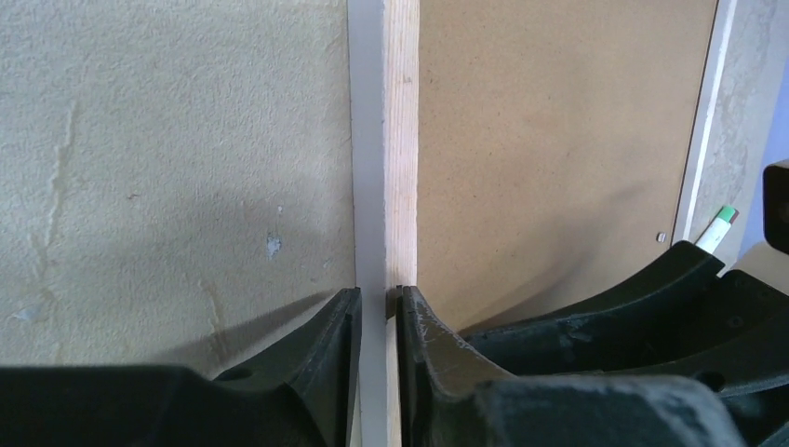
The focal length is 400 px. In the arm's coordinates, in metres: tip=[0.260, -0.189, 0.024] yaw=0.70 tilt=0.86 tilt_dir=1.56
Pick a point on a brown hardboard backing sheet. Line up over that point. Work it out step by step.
Brown hardboard backing sheet: at (560, 79)
Going straight down, the gripper lands at: (379, 295)
Error right in the picture ~ 0.127 m
Error up in the picture ~ 0.088 m
Picture right, in the arm's axes = (cos(yaw), sin(yaw)) = (cos(0.70), sin(0.70)) = (0.765, 0.644)
Picture up, in the arm's axes = (-sin(yaw), cos(yaw)) = (-0.644, 0.765)
Move = error right * picture right + error up * picture up = 0.127 * (0.765, 0.644) + 0.088 * (-0.644, 0.765) = (0.040, 0.149) m
Goal = tip + move = (0.260, -0.189) + (0.040, 0.149) = (0.300, -0.040) m
Distance to move = sqrt(0.040**2 + 0.149**2) = 0.154 m
Lined up already (within 0.02 m)? 0.154 >= 0.02, so no
